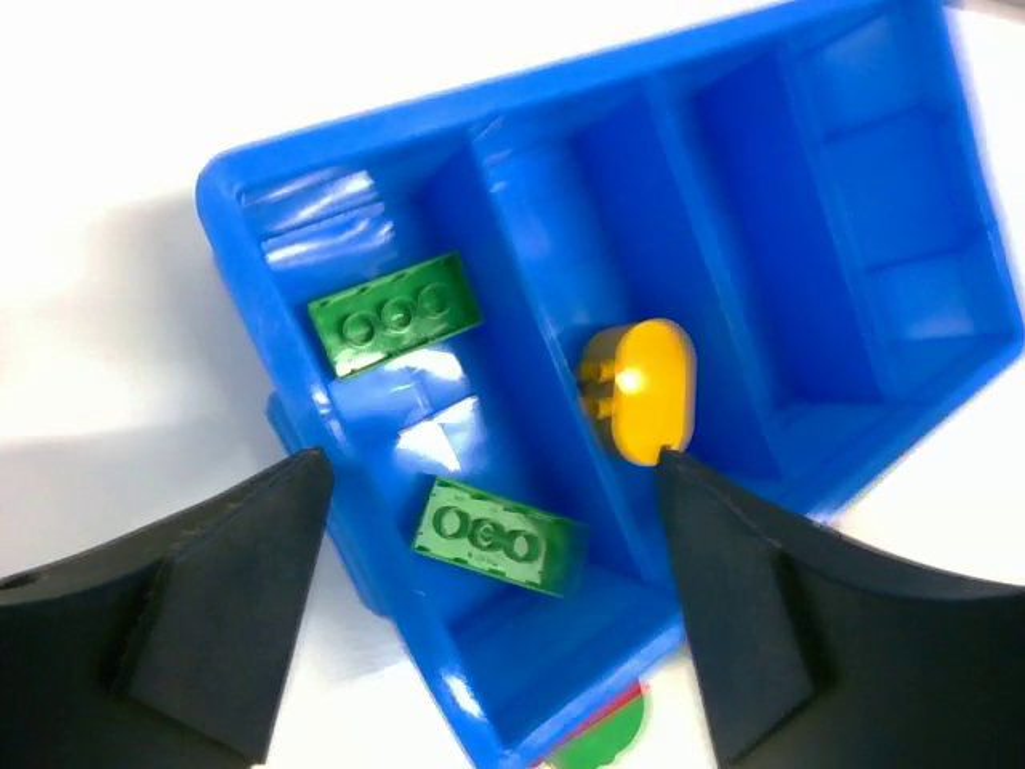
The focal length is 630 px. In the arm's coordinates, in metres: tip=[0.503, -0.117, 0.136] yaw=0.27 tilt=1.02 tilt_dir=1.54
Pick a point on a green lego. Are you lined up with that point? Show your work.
Green lego: at (381, 319)
Going straight down, the gripper lands at: (377, 453)
Error right in the picture ≈ -0.002 m
Error up in the picture ≈ 0.051 m
Picture right, in the arm's axes = (cos(yaw), sin(yaw)) = (cos(0.27), sin(0.27)) = (0.964, 0.267)
Picture up, in the arm's axes = (-sin(yaw), cos(yaw)) = (-0.267, 0.964)
Move = error right × picture right + error up × picture up = -0.002 × (0.964, 0.267) + 0.051 × (-0.267, 0.964) = (-0.016, 0.049) m
Target = tip + move = (0.503, -0.117) + (-0.016, 0.049) = (0.487, -0.068) m
Distance to move = √((-0.016)² + 0.049²) = 0.052 m
Lined up (within 0.02 m)? 0.052 ≥ 0.02, so no
